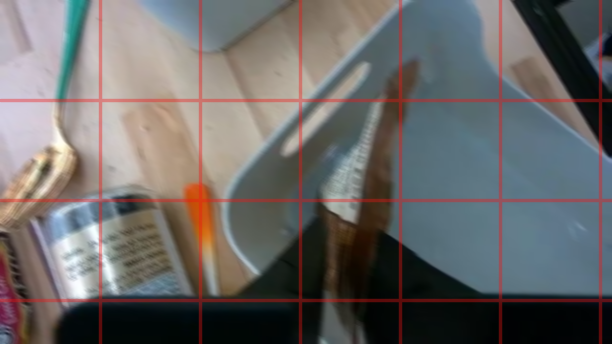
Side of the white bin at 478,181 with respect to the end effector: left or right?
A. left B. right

B

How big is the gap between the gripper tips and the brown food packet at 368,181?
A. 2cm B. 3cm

B

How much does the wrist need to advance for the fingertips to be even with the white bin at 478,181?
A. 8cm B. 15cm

A

